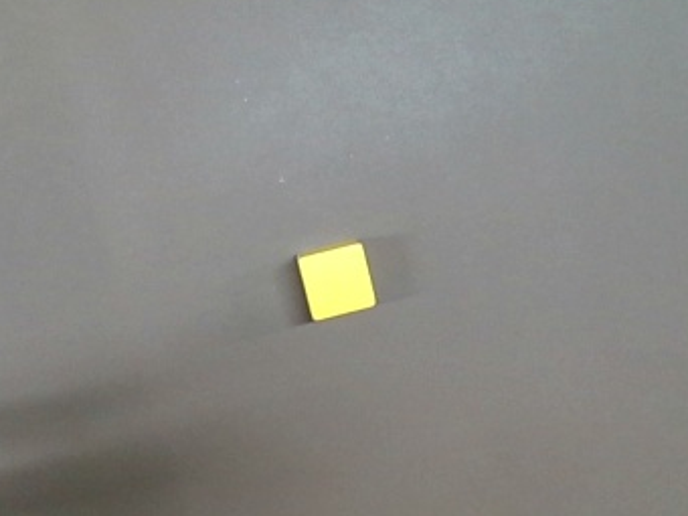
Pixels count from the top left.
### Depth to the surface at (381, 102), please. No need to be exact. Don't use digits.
Sixty-four centimetres

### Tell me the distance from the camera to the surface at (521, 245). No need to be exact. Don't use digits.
Sixty-six centimetres

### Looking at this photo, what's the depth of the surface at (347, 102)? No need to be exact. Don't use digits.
Sixty-four centimetres

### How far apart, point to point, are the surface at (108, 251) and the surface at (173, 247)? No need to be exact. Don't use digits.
Five centimetres

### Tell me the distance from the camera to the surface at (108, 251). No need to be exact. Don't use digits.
Sixty-three centimetres

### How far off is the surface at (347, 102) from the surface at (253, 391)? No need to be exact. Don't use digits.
Twenty-five centimetres

